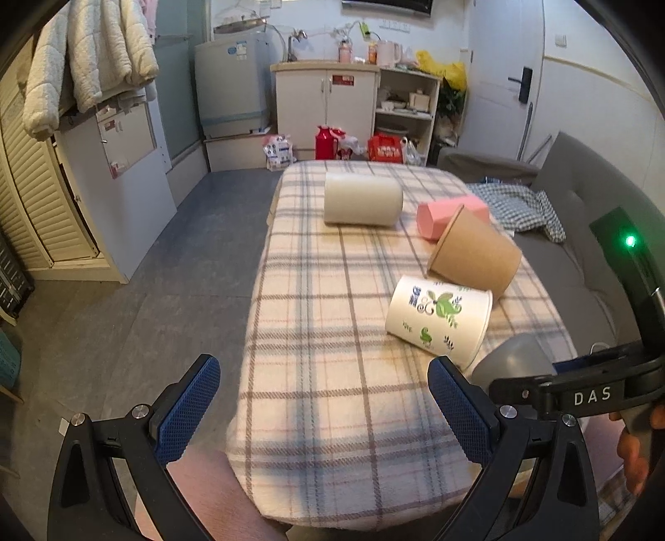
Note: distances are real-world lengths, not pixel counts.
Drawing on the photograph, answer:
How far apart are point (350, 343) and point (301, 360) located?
4.7cm

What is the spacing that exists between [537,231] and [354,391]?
1.035 meters

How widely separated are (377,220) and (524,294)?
0.753 feet

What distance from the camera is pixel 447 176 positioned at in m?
0.499

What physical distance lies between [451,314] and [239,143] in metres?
1.924

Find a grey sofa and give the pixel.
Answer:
(587, 236)

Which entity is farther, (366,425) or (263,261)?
(263,261)

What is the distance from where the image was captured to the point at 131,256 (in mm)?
974

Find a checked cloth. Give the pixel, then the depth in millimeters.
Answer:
(519, 203), 758 millimeters

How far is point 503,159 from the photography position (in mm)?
878

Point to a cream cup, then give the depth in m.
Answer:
(362,199), 0.304 m

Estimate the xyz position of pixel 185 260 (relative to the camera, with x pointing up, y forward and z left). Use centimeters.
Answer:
(11.5, 106.0, 63.2)

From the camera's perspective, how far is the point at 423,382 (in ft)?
0.652

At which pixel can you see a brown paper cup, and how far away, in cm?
(474, 252), 22.3 cm

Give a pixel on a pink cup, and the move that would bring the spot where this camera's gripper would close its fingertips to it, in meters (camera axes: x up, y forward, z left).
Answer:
[444, 212], offset (0.128, 0.165, -0.158)

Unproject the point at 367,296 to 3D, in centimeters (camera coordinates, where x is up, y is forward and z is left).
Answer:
(-1.2, 26.3, -4.6)

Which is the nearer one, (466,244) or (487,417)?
(487,417)

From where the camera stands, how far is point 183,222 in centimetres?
127.7

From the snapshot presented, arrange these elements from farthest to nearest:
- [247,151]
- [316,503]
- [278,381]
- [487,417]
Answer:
[247,151], [278,381], [316,503], [487,417]

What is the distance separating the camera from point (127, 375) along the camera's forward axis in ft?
2.167

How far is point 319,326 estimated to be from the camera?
0.237 m

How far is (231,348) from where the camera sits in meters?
0.777
